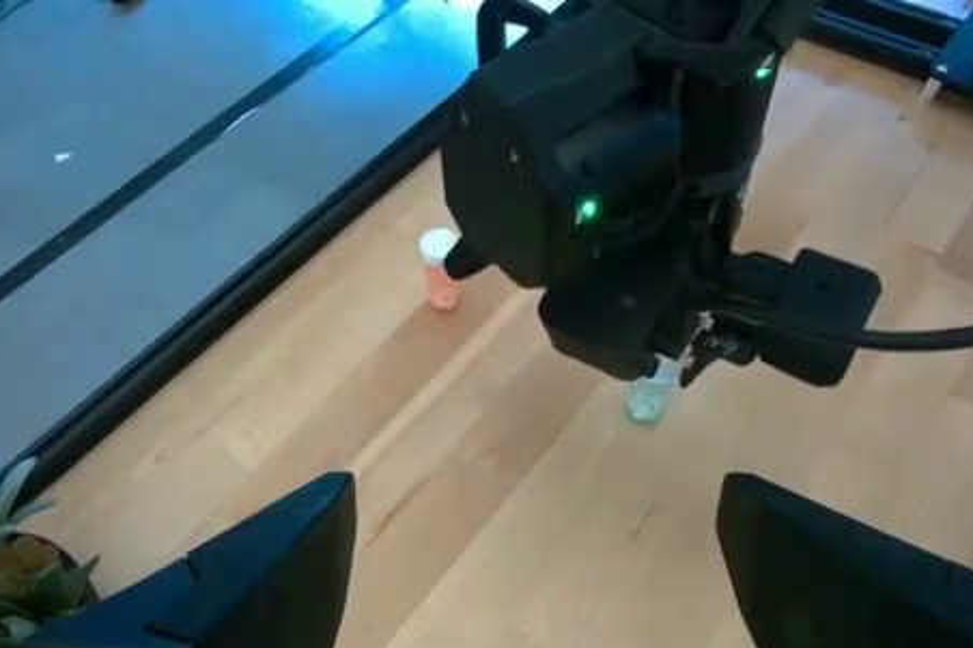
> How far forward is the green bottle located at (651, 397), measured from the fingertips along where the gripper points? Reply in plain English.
The fingertips would draw even with the green bottle located at (651, 397) after a forward move of 13.2 in.
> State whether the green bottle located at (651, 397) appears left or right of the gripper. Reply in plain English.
With the gripper as reference, the green bottle located at (651, 397) sits to the right.
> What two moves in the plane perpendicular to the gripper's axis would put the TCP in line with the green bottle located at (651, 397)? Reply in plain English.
Aligning the claw with the green bottle located at (651, 397) in the gripper's frame takes 4.2 in to the right and 4.1 in down.
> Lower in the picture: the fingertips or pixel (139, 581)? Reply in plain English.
Pixel (139, 581) is lower in the picture.
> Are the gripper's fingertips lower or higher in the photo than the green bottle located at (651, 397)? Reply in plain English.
In the photo, the gripper's fingertips appear lower than the green bottle located at (651, 397).
